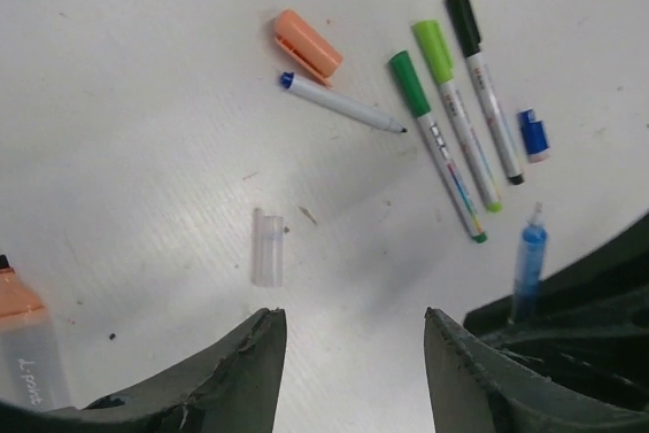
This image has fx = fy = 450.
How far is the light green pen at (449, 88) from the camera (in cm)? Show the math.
True size ≈ 13.8 cm
Edge pixels: (423, 21), (497, 211)
Size in pixels = √((497 − 423)² + (211 − 21)²) = 204 px
Depth = focal length × true size / size in pixels = 450 × 13.8 / 204 = 30.4 cm
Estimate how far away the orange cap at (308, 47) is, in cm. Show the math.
True size ≈ 3.9 cm
Edge pixels: (277, 19), (333, 71)
Size in pixels = √((333 − 277)² + (71 − 19)²) = 76 px
Depth = focal length × true size / size in pixels = 450 × 3.9 / 76 = 23.1 cm
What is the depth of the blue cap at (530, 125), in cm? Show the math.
True size ≈ 3.4 cm
Edge pixels: (527, 110), (538, 153)
Size in pixels = √((538 − 527)² + (153 − 110)²) = 44 px
Depth = focal length × true size / size in pixels = 450 × 3.4 / 44 = 34.8 cm
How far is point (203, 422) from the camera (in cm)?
7.3
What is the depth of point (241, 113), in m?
0.25
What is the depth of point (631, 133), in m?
0.42
